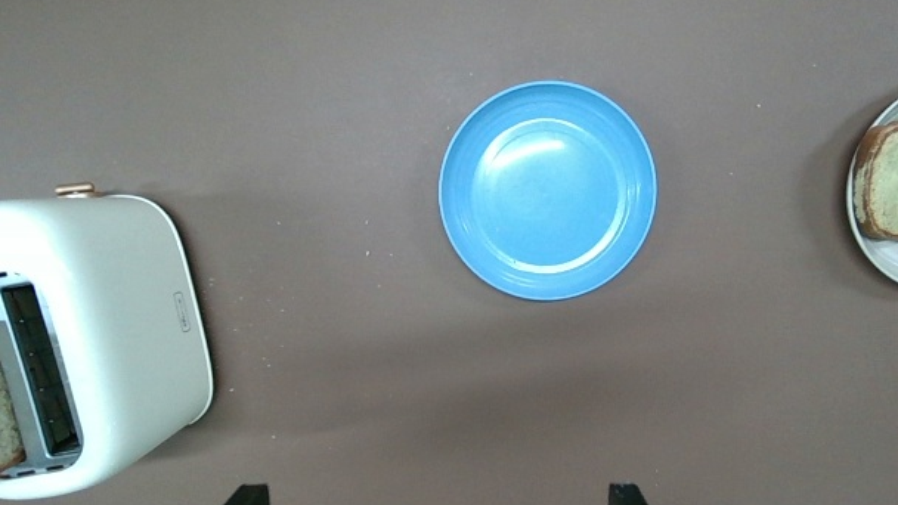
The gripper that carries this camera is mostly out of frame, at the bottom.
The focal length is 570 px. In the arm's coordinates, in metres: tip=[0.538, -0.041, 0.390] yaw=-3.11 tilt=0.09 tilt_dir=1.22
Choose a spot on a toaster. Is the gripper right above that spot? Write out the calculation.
Toaster: pixel (104, 340)
Spot straight below the gripper: (479, 278)
Gap right in the image ≈ -0.273 m
Gap up in the image ≈ -0.019 m
Image right, in the arm's axes = (cos(yaw), sin(yaw)) = (cos(-3.11), sin(-3.11)) = (-1.000, -0.032)
Image up, in the arm's axes = (-sin(yaw), cos(yaw)) = (0.032, -1.000)
Move = gap right * image right + gap up * image up = -0.273 * (-1.000, -0.032) + (-0.019) * (0.032, -1.000) = (0.272, 0.028) m
Target = tip + move = (0.538, -0.041) + (0.272, 0.028) = (0.810, -0.013) m
Length of the move = sqrt(0.272^2 + 0.028^2) = 0.273 m
Lined up (within 0.02 m)? 0.273 >= 0.02, so no
